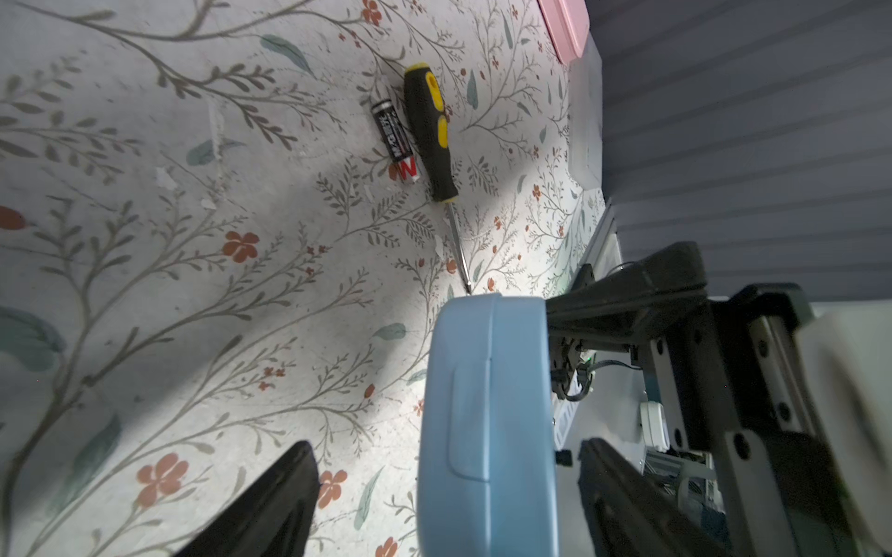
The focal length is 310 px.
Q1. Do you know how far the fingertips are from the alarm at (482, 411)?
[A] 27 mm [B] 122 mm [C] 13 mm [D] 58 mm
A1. A

